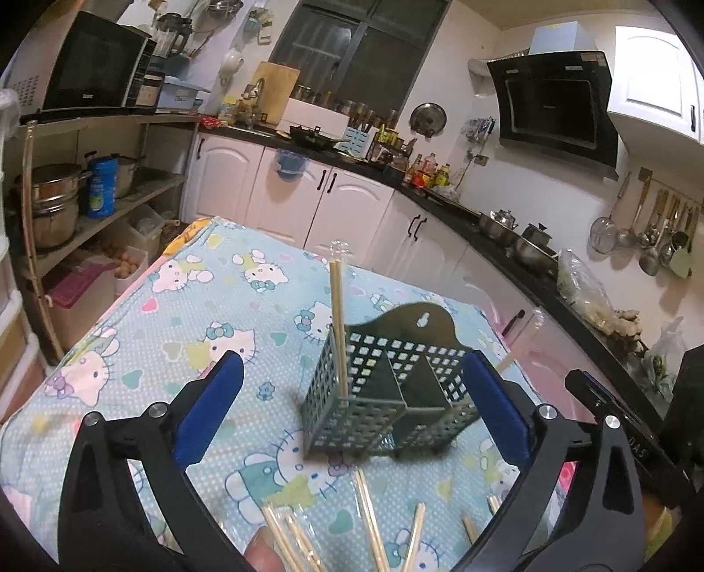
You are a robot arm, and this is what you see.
Q1. Which lies at a shorter distance from the camera: the surface at [398, 178] or the surface at [333, 188]?
A1. The surface at [333, 188].

Q2. How distant is the surface at [170, 282] from the surface at [382, 210]? Give it in metres.
A2. Approximately 1.45m.

Q3. Need the closer of the surface at [547, 162] and the surface at [170, 282] to the camera.
A3. The surface at [170, 282].

Q4. What depth would a depth sensor at the camera report for the surface at [510, 113]? Give it in metres.
A4. Approximately 1.21m.

Q5. I need to know which of the surface at [382, 210] and the surface at [373, 434] is farther from the camera.
A5. The surface at [382, 210].

